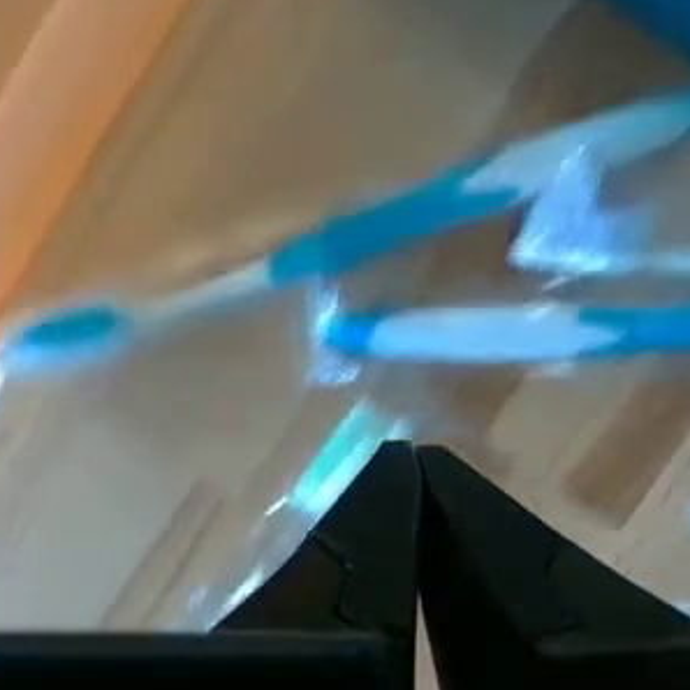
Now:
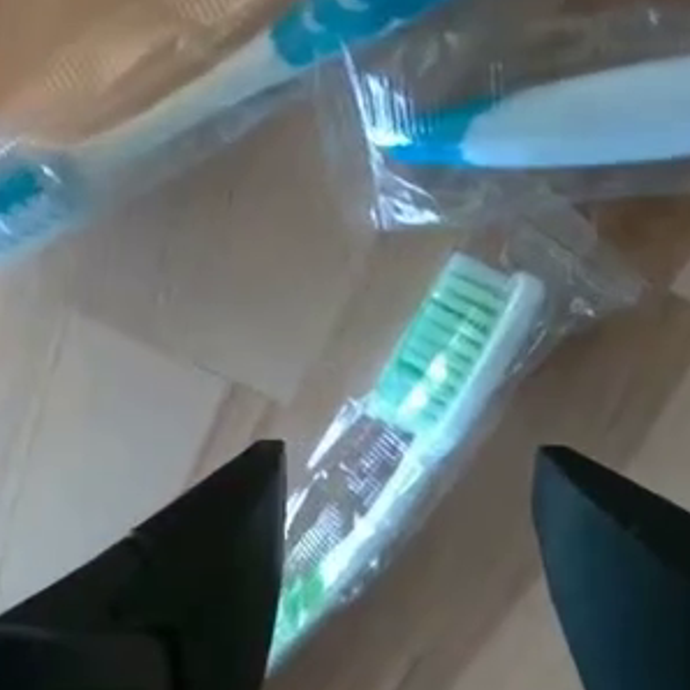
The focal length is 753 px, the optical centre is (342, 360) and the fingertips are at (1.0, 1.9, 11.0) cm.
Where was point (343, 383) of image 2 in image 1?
[274, 485]
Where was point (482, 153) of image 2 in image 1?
[379, 347]
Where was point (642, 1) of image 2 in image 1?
[477, 271]
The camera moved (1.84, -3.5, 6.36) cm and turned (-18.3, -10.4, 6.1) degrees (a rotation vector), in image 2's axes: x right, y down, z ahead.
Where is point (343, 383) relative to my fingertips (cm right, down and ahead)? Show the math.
Same point in image 1: (274, 485)
Lens distortion: small
Without the rotation = (274, 485) rotated by (18.3, 10.4, -6.1) degrees = (413, 241)
Disparity in y = 241 − 383 = -142 px
Pixels from centre = 241 − 360 = -119 px
Depth = (focal length × move down − pixels from centre × move ahead) ÷ disparity = (753 × (-3.5) − (-119) × 6.36) ÷ (-142) = (-2635.5 − (-756.84)) ÷ (-142) = -1878.66 ÷ (-142) = 13.2 cm
Right of the camera = (x − centre x) × depth ÷ focal length = (343 − 342) × 13.2 ÷ 753 = 0.0 cm
Down from the camera = (y − centre y) × depth ÷ focal length = (383 − 360) × 13.2 ÷ 753 = 0.4 cm
Offset = (right, down, depth) − fingertips = (0.0, 0.4, 13.2) − (1.0, 1.9, 11.0) = (-1.0, -1.5, 2.2) cm
Between the fingers? no
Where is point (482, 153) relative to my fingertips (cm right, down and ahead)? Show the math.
Same point in image 1: (379, 347)
Lens distortion: small
Without the rotation = (379, 347) rotated by (18.3, 10.4, -6.1) degrees = (511, 80)
Disparity in y = 80 − 153 = -73 px
Pixels from centre = 80 − 360 = -280 px
Depth = (focal length × move down − pixels from centre × move ahead) ÷ disparity = (753 × (-3.5) − (-280) × 6.36) ÷ (-73) = (-2635.5 − (-1780.8)) ÷ (-73) = -854.7 ÷ (-73) = 11.7 cm
Right of the camera = (x − centre x) × depth ÷ focal length = (482 − 342) × 11.7 ÷ 753 = 2.2 cm
Down from the camera = (y − centre y) × depth ÷ focal length = (153 − 360) × 11.7 ÷ 753 = -3.2 cm
Offset = (right, down, depth) − fingertips = (2.2, -3.2, 11.7) − (1.0, 1.9, 11.0) = (1.2, -5.1, 0.7) cm
Between the fingers? no
